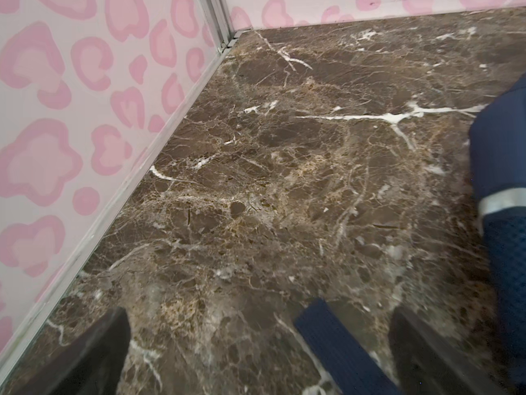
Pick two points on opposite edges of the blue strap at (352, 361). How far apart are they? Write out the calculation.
Real size ~ 2.4 cm
Edge pixels: (333, 379), (365, 351)
Apparent size = sqrt((365 - 333)**2 + (379 - 351)**2) = 43 px
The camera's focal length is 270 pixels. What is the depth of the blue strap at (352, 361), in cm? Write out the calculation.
Distance = focal length * real size / apparent size = 270 * 2.4 / 43 = 15.1 cm
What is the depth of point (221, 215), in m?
0.255
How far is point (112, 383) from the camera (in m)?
0.083
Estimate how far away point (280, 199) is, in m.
0.249
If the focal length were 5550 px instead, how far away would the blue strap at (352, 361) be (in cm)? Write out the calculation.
Distance = focal length * real size / apparent size = 5550 * 2.4 / 43 = 309.8 cm
